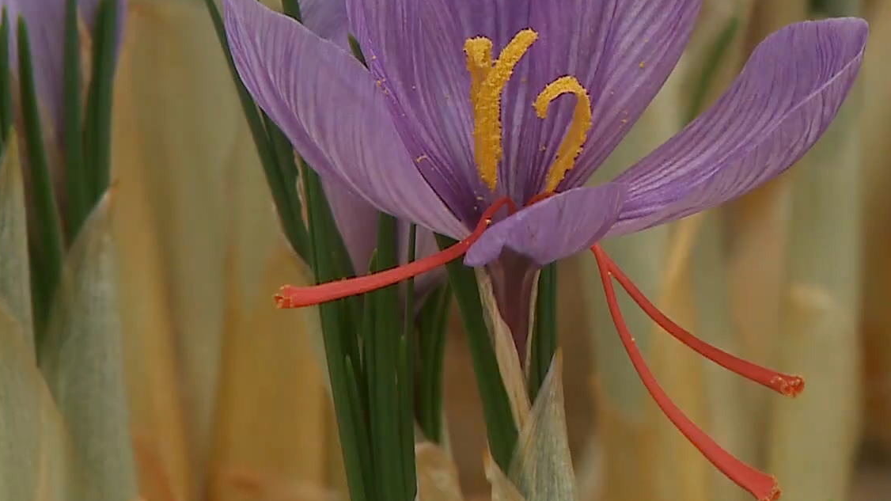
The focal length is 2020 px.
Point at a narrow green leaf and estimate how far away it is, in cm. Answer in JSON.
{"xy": [40, 195], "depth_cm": 16.1}
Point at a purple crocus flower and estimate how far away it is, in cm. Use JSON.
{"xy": [522, 39], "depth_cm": 13.4}
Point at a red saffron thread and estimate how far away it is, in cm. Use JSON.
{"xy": [676, 416], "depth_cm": 14.1}
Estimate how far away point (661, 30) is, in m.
0.140
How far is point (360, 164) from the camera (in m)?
0.131
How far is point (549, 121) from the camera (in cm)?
14.0
